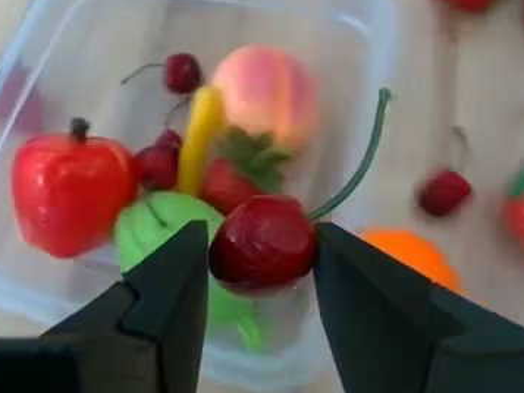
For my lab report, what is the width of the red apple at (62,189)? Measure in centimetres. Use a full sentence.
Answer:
For the red apple at (62,189), the width is 5.5 cm.
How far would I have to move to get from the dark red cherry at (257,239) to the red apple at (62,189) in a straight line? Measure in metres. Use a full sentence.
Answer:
The red apple at (62,189) lies at a distance from the dark red cherry at (257,239) of about 0.128 m.
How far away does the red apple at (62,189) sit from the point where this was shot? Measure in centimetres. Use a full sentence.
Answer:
The red apple at (62,189) sits 20.4 cm from the camera.
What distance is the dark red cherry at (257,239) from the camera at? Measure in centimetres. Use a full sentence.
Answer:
The camera is separated from the dark red cherry at (257,239) by 10.0 cm.
